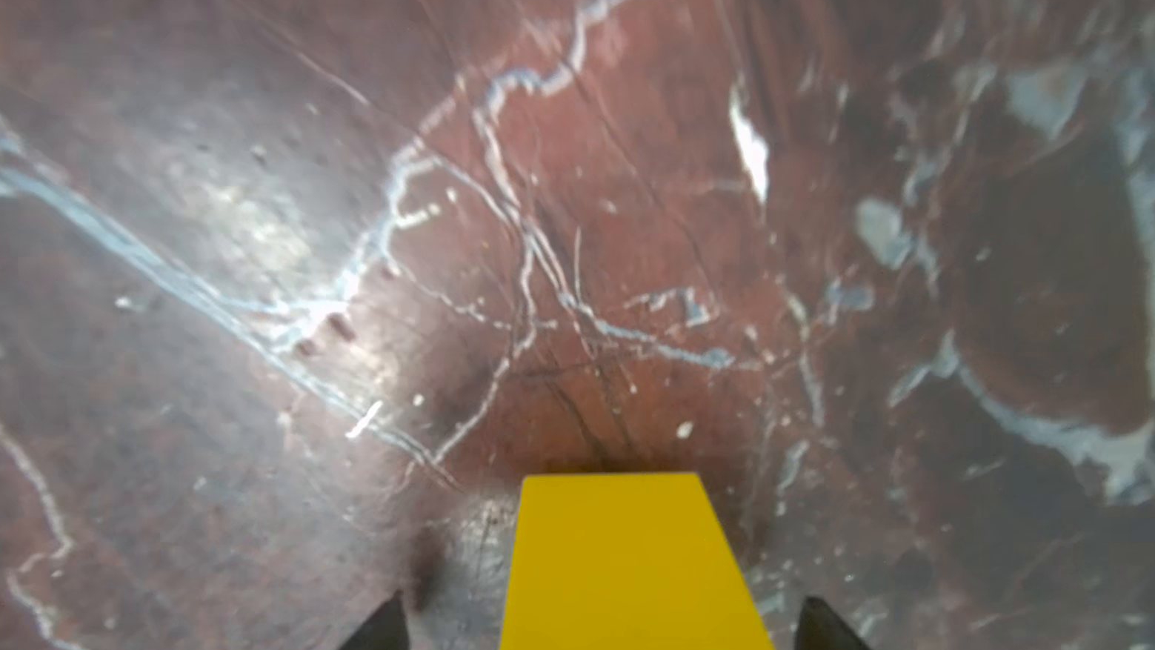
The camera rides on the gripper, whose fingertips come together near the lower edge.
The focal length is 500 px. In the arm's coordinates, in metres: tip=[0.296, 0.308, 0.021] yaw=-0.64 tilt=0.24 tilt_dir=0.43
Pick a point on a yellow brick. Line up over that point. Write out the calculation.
Yellow brick: at (630, 579)
Where the gripper would land: (597, 587)
Offset right in the image: about 0.000 m
Offset up in the image: about 0.026 m
Image right, in the arm's axes = (cos(yaw), sin(yaw)) = (cos(-0.64), sin(-0.64)) = (0.802, -0.597)
Image up, in the arm's axes = (-sin(yaw), cos(yaw)) = (0.597, 0.802)
Move = offset right * image right + offset up * image up = 0.000 * (0.802, -0.597) + 0.026 * (0.597, 0.802) = (0.016, 0.021) m
Target = tip + move = (0.296, 0.308) + (0.016, 0.021) = (0.312, 0.329) m
Length of the move = sqrt(0.016^2 + 0.021^2) = 0.026 m
Lined up before the move (within 0.02 m)? 0.026 >= 0.02, so no
